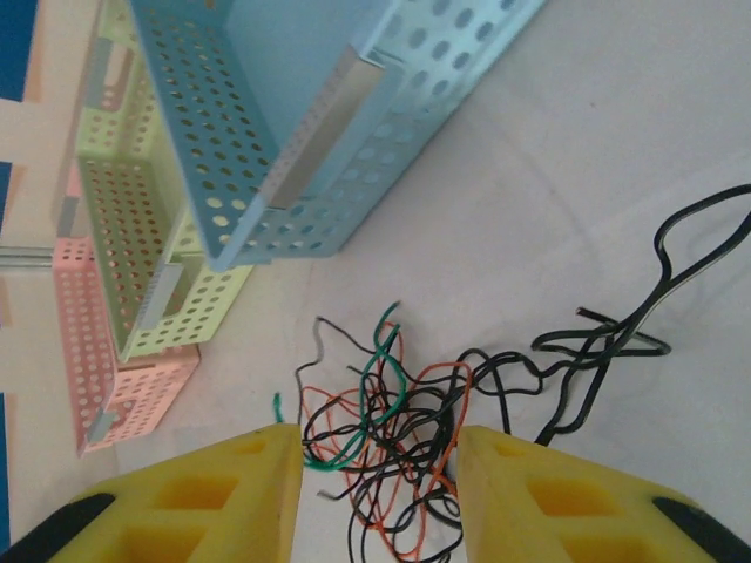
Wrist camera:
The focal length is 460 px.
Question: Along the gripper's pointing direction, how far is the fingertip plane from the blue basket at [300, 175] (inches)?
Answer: around 5.2 in

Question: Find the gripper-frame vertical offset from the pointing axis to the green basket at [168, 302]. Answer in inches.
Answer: down by 3.8 in

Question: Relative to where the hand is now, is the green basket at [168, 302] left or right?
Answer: left

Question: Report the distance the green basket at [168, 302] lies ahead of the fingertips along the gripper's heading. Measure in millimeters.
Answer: around 232 mm

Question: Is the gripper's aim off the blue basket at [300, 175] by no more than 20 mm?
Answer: nope

